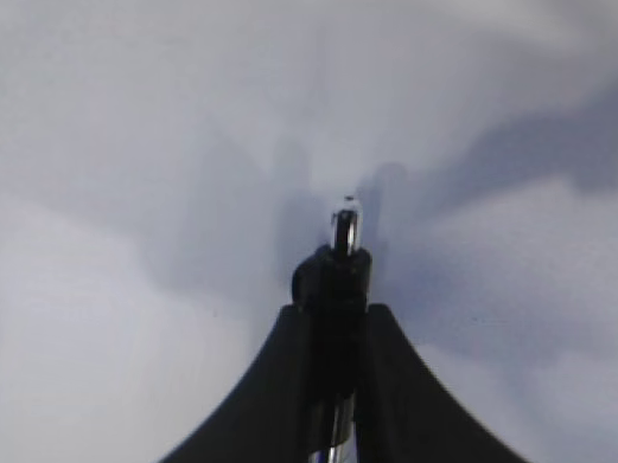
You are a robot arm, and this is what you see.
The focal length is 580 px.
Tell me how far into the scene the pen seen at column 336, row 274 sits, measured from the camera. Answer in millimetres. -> Close to 120 mm.
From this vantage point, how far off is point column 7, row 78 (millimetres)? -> Close to 119 mm.
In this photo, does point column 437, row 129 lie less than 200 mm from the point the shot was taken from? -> Yes.
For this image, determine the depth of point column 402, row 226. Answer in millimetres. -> Roughly 126 mm from the viewpoint.
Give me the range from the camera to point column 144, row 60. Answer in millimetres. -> Point column 144, row 60 sits about 116 mm away.
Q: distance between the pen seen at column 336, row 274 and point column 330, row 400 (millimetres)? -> 27 mm or so.
